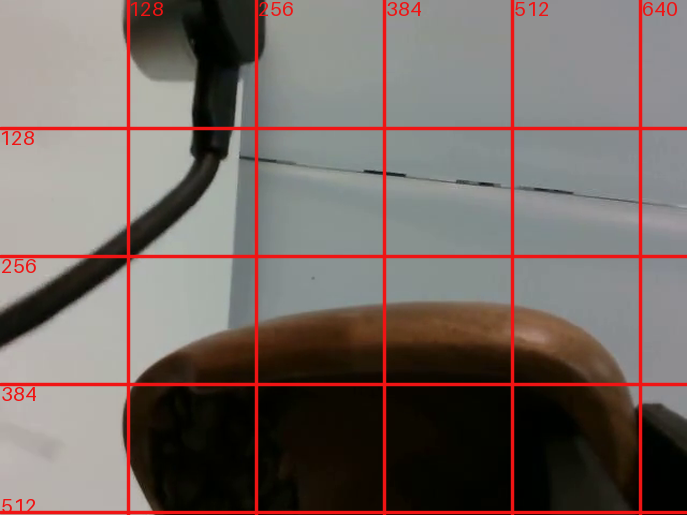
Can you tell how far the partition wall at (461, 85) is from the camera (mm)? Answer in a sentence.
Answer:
Relative to the camera, the partition wall at (461, 85) sits at a depth of 571 mm.
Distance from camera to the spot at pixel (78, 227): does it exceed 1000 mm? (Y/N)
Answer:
N
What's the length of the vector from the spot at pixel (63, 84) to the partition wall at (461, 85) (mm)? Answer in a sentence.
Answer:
In the real scene, the spot at pixel (63, 84) and the partition wall at (461, 85) are separated by 319 mm, point to point.
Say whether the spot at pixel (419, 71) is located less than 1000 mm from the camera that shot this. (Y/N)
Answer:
Y
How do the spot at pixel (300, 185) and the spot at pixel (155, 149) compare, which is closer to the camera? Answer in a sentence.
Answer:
Comparing the spot at pixel (300, 185) with the spot at pixel (155, 149), the nearer to the camera is the spot at pixel (155, 149).
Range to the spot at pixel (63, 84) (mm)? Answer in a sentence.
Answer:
The camera is separated from the spot at pixel (63, 84) by 442 mm.
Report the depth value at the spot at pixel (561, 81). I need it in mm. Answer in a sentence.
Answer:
Relative to the camera, the spot at pixel (561, 81) sits at a depth of 540 mm.
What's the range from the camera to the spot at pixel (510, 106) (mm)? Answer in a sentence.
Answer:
The camera's distance to the spot at pixel (510, 106) comes out to 558 mm.
